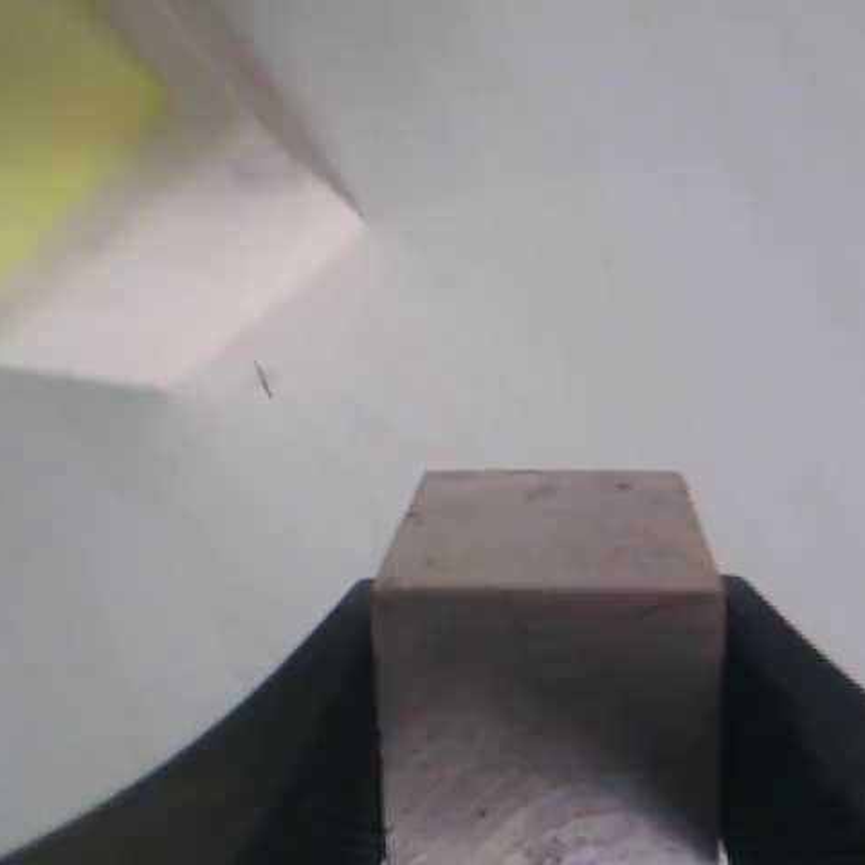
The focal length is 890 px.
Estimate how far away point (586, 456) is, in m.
0.267
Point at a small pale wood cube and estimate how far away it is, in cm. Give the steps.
Pixel: (548, 602)
Edges: (377, 668), (719, 668)
Size in the image = 719 - 377 = 342 px
Real size ≈ 3.6 cm
Distance from the camera = focal length · real size / size in the image = 890 · 3.6 / 342 = 9.4 cm
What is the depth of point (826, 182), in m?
0.262
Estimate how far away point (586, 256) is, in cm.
27.0
